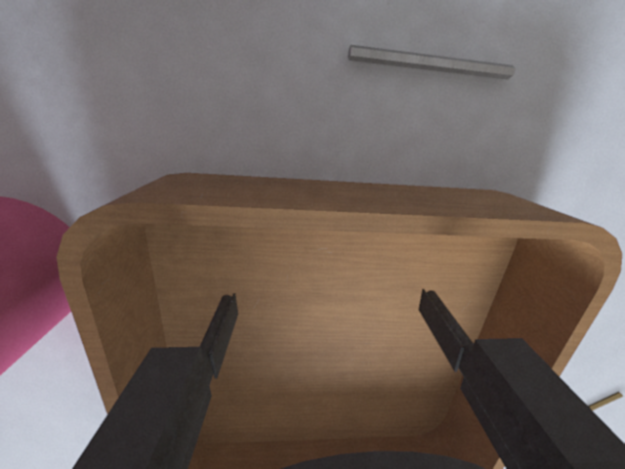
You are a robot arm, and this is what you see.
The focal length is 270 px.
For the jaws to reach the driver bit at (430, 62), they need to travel 4.5 centimeters right, 9.8 centimeters up and 3.7 centimeters forward.
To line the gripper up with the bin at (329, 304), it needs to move 0.4 centimeters right.
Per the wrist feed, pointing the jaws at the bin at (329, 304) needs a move down.
